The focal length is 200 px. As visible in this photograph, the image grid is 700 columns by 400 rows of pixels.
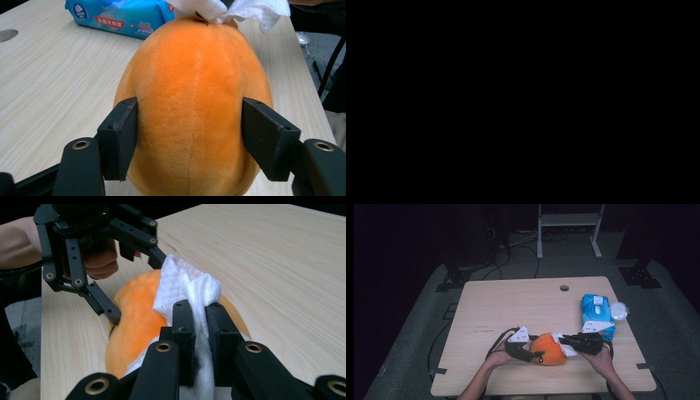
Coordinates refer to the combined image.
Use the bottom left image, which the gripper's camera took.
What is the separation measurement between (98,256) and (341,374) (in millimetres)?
264

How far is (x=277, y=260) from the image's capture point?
1.057 feet

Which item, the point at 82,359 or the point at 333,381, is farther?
the point at 82,359

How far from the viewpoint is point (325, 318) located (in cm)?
22.6

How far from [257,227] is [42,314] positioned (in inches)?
17.58

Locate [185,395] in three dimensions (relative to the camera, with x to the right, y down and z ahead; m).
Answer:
(0.005, 0.037, 0.079)

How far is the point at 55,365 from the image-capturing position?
0.239m

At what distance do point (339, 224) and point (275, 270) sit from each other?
0.691 ft

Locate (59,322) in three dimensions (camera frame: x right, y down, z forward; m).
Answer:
(-0.170, 0.030, 0.296)

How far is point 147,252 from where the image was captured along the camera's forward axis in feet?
0.637

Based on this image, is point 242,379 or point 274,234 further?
point 274,234

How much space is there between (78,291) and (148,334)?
9.0 centimetres

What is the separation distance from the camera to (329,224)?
1.261 feet

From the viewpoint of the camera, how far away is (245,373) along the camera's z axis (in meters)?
0.060

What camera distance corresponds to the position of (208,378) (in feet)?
0.258

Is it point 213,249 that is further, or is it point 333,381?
point 213,249

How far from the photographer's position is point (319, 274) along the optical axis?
0.283 meters
